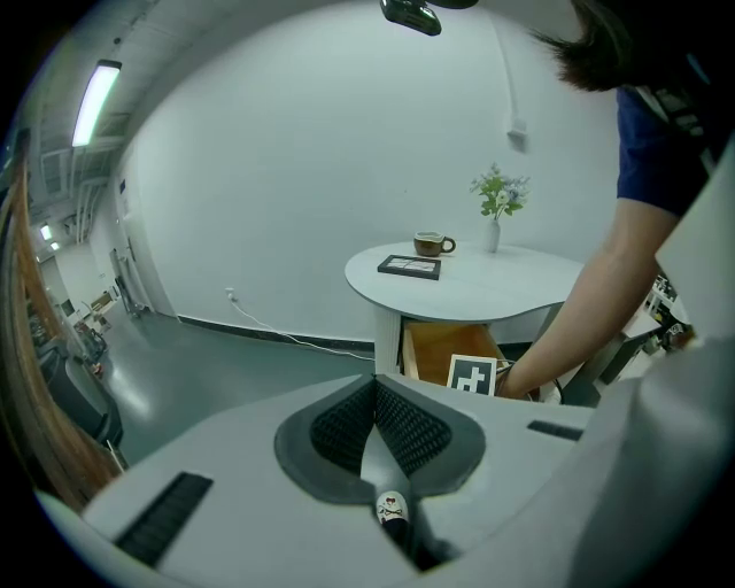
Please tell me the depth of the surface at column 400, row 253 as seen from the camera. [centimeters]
59.1cm
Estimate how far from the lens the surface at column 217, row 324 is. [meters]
1.274m
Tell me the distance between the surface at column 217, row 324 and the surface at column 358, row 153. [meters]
1.747m
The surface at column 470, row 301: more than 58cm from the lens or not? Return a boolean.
false
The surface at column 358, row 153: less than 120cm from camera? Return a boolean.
true
